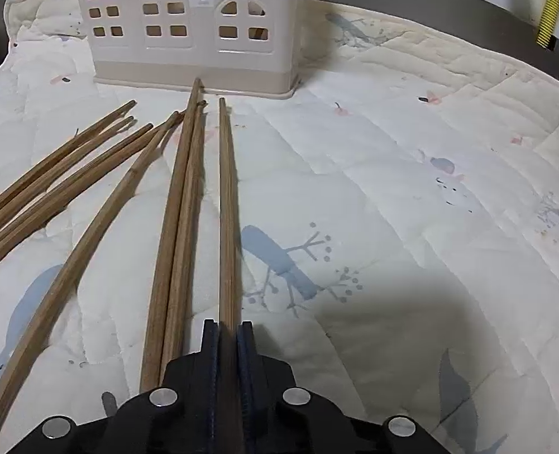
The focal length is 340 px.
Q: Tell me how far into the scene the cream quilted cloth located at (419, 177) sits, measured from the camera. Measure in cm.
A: 20.7 cm
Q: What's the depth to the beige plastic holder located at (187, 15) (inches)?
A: 8.4 in
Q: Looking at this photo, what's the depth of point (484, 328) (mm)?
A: 137 mm
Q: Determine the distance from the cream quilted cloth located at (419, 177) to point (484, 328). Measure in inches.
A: 4.1 in
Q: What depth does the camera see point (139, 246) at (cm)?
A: 15.1 cm
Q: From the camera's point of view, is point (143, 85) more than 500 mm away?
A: no
